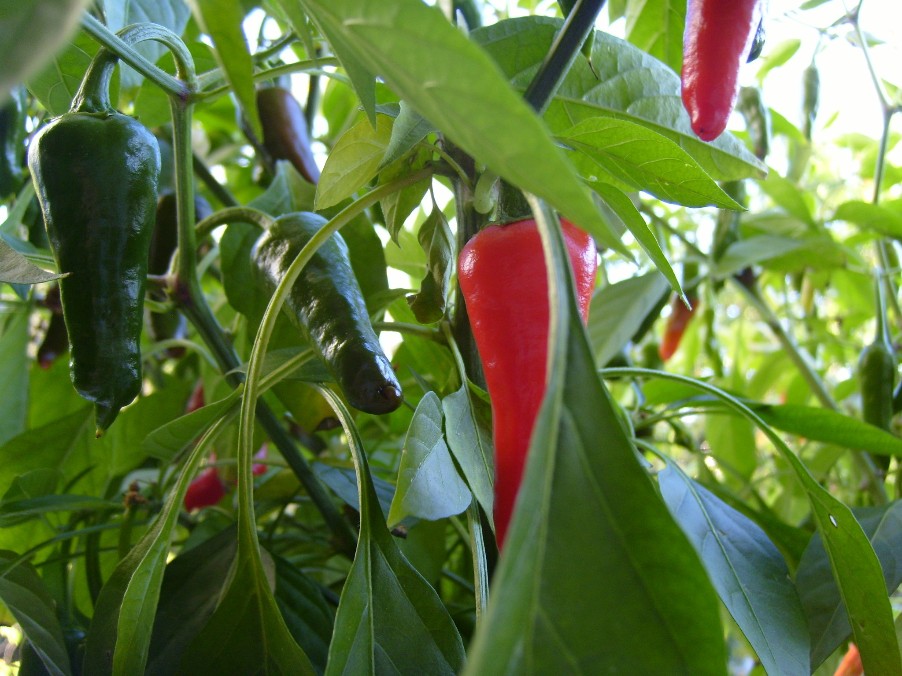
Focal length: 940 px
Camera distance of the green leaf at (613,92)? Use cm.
24.6cm

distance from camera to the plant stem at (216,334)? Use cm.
25.8cm

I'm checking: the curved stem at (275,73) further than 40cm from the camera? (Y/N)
N

